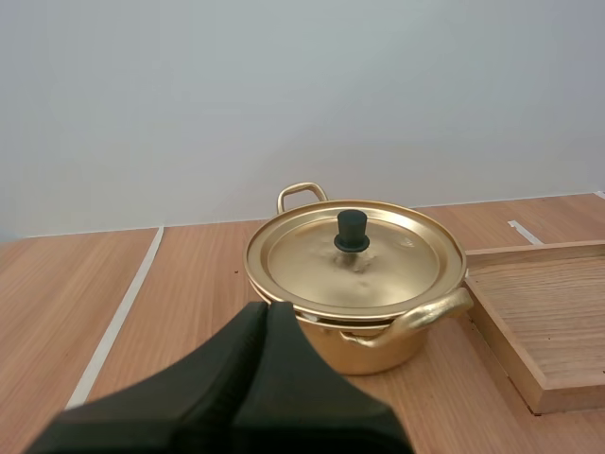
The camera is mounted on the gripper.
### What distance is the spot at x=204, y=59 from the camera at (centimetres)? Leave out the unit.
39.4

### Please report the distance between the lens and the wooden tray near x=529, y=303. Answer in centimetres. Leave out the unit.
31.9

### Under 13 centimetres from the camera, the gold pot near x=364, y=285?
no

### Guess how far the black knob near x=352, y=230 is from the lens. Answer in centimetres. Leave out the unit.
27.8

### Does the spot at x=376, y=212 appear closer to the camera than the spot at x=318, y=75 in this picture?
yes

